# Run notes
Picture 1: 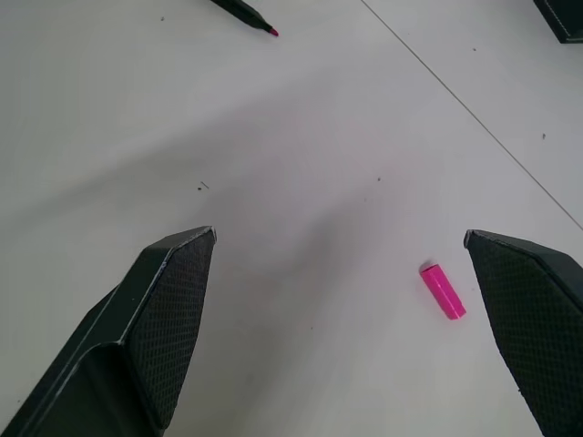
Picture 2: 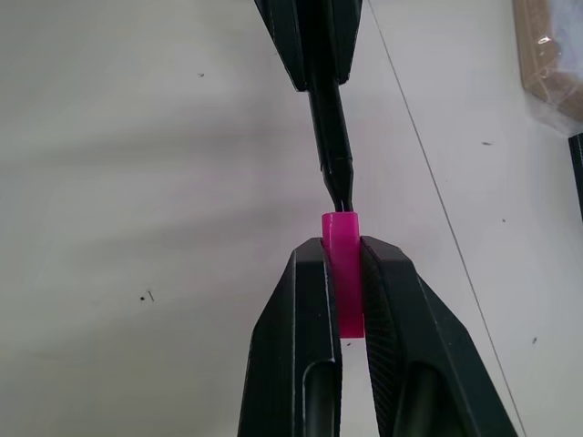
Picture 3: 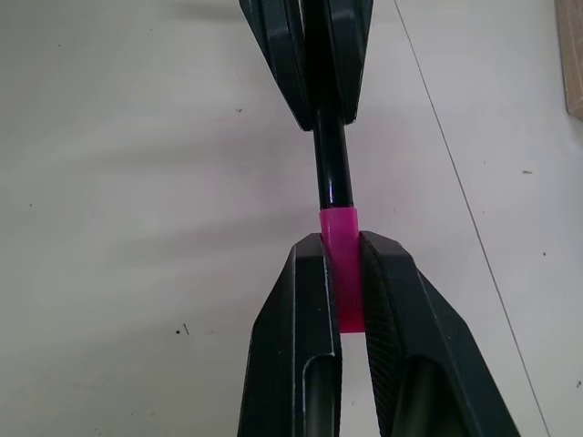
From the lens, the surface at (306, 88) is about 10 centimetres away.
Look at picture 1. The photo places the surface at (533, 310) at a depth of 7 centimetres.
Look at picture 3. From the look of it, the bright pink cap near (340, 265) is 9 centimetres from the camera.
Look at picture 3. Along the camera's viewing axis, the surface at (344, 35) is 9 centimetres out.
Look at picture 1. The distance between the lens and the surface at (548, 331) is 7 centimetres.
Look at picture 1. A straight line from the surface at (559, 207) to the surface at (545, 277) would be 30 centimetres long.
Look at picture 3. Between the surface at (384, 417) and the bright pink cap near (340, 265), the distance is 4 centimetres.
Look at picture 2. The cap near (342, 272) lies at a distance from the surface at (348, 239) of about 1 centimetre.
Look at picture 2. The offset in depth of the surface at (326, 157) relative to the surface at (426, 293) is 4 centimetres.
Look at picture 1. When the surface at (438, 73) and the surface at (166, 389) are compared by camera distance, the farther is the surface at (438, 73).
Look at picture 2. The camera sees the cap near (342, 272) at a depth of 9 centimetres.
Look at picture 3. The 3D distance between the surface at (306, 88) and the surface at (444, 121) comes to 20 centimetres.
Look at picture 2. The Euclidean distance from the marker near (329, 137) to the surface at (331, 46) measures 3 centimetres.
